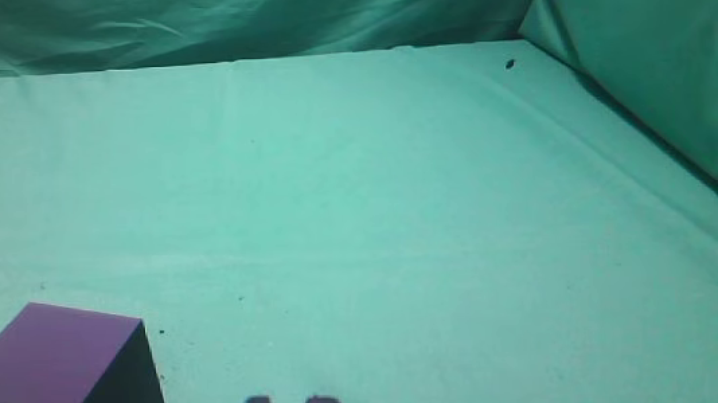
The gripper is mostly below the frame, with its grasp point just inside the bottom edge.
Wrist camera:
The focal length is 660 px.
> distance left right from fingers to the cube block @ (54, 398)? No need to be exact.
Left 3 in.
> Ignoring left-right and up-down, how far ahead of the fingers along the gripper's pointing direction is the cube block @ (54, 398)? No need to be exact.
4 in.
> How far above or below the gripper's pointing line is the cube block @ (54, 398) in the wrist camera image? No need to be exact.
Down 3 in.
